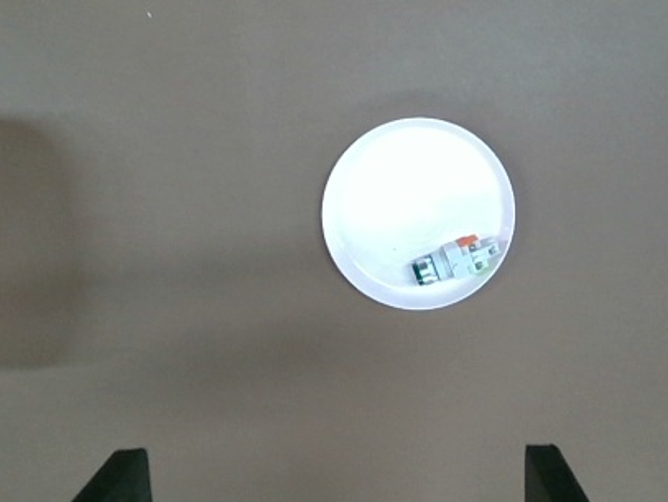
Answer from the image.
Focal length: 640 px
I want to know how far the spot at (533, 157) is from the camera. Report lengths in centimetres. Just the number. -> 60.1
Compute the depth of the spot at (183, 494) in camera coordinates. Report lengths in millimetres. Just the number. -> 693
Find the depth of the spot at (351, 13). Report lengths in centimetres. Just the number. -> 59.3
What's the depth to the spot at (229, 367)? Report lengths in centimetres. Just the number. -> 66.4
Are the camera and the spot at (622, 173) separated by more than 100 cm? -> No
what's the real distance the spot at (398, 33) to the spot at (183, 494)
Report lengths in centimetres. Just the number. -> 52.2
